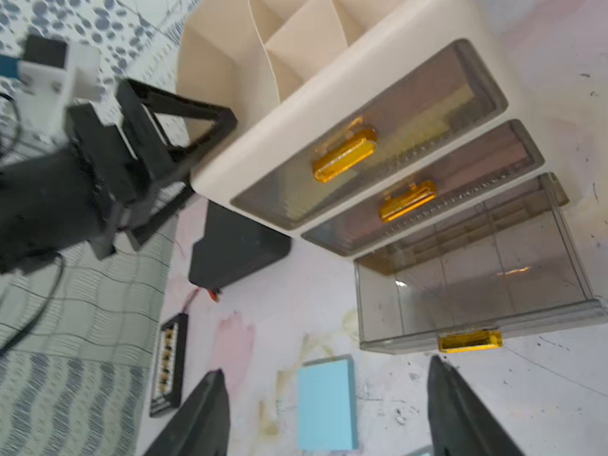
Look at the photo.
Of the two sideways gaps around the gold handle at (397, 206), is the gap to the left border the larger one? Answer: yes
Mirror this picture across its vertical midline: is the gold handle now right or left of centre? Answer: left
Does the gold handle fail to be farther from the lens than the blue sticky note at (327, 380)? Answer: yes
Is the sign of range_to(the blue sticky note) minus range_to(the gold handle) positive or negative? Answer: positive
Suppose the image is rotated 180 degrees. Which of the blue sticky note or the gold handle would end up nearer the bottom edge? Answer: the gold handle
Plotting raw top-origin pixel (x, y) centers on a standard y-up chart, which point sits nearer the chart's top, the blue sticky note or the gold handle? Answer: the blue sticky note
